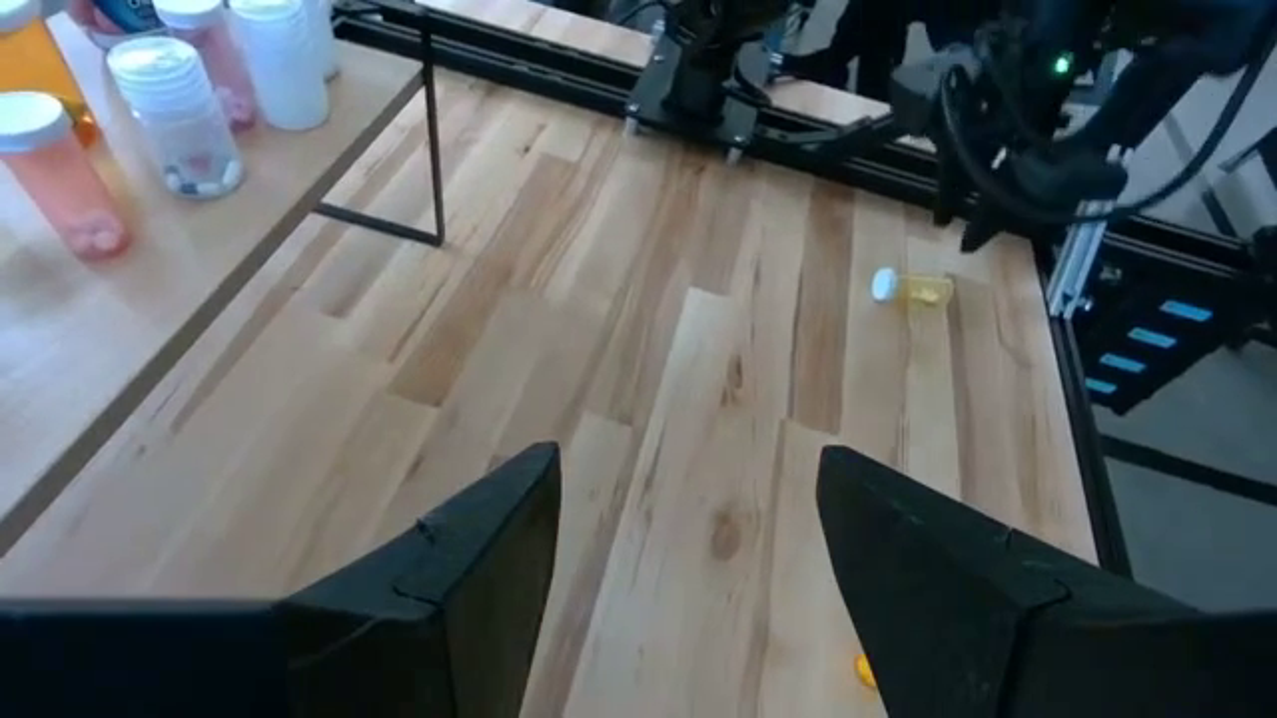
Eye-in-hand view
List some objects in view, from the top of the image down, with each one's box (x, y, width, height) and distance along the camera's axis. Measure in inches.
- clear bottle with white lid: [229, 0, 100, 132]; 12.0 in
- clear bottle with white lid: [108, 36, 135, 163]; 10.4 in
- pink bottle with white lid: [0, 92, 132, 169]; 9.0 in
- small yellow bottle: [870, 267, 84, 40]; 21.5 in

